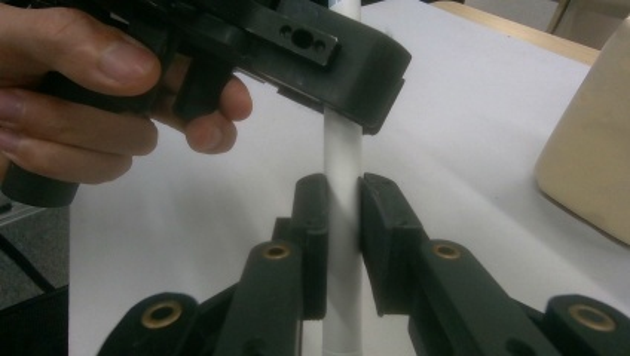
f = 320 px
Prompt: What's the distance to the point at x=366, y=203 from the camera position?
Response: That's 86 millimetres.

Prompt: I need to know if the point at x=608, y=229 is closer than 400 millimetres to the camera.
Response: yes

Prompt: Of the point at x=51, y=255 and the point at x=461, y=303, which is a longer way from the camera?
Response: The more distant is the point at x=51, y=255.

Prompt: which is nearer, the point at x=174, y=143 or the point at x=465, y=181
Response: The point at x=465, y=181 is nearer.

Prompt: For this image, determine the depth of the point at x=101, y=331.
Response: Close to 172 millimetres.

